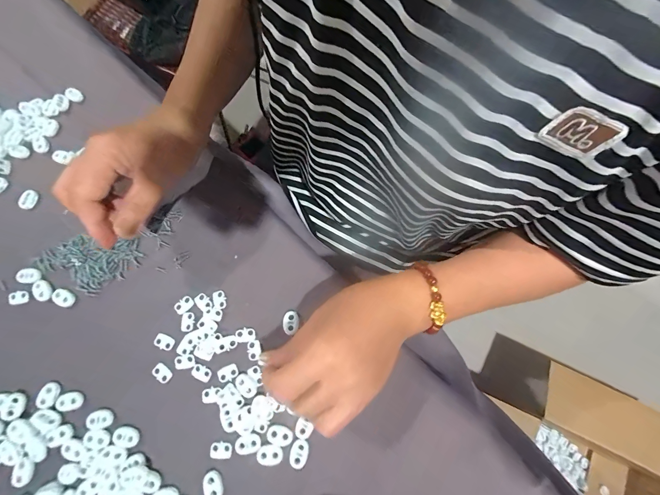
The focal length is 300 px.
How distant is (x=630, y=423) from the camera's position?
699 mm

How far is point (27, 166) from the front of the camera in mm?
352

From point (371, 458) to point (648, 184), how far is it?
0.28 m

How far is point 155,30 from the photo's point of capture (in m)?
0.60

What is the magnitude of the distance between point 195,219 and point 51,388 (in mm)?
201

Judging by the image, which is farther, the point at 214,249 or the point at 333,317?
the point at 214,249

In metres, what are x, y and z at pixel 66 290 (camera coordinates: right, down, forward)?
(-0.263, 0.043, 0.303)

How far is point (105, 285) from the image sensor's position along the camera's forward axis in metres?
0.31

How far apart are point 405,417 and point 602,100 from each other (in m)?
0.27

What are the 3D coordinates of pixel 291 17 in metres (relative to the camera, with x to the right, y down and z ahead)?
(-0.027, -0.161, 0.212)

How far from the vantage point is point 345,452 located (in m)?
0.26

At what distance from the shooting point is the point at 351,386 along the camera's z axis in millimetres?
221

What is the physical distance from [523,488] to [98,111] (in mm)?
619

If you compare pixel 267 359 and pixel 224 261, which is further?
pixel 224 261

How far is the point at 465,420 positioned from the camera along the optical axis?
0.28 metres

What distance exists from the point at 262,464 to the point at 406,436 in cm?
12.8

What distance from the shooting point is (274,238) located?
32.1 cm

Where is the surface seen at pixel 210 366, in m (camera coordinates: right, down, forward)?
(-0.113, 0.114, 0.288)

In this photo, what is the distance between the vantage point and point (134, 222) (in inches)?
10.14

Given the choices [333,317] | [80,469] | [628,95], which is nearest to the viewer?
[628,95]

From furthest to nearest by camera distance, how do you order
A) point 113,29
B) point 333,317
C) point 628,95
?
point 113,29 > point 333,317 > point 628,95

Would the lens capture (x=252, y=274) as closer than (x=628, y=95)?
No

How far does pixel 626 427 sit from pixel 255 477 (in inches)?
35.28
